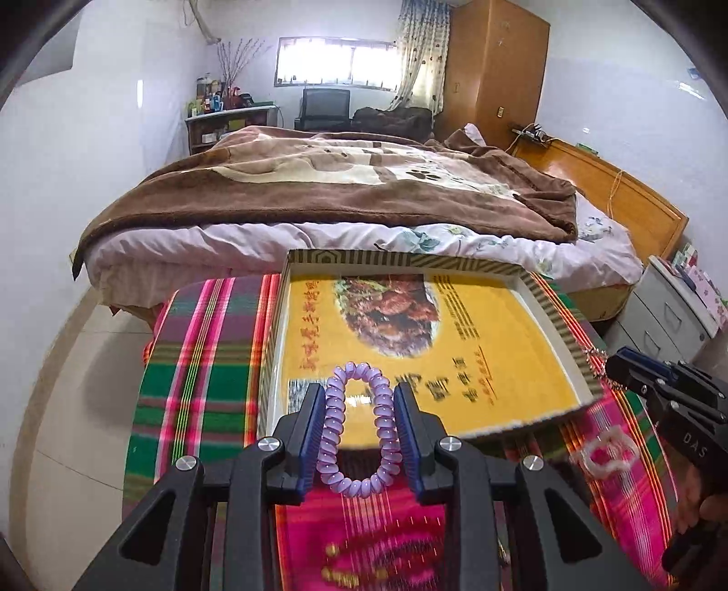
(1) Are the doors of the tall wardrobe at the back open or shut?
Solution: Shut
(2) What's the z-distance of pixel (x=528, y=324) from the camera?
Solution: 31.4 centimetres
(3) depth check: the shallow box at (x=559, y=358) vs the bed at (x=318, y=181), which is farther
Solution: the bed
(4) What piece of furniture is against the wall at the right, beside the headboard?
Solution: A white bedside cabinet with drawers
(5) what's the gap in depth from the bright plaid cloth at (x=199, y=363) to pixel (x=172, y=194)
Solution: 28.5 centimetres
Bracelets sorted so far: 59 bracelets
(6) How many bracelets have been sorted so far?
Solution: 59 bracelets
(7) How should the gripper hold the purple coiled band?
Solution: Gently, without overstretching it
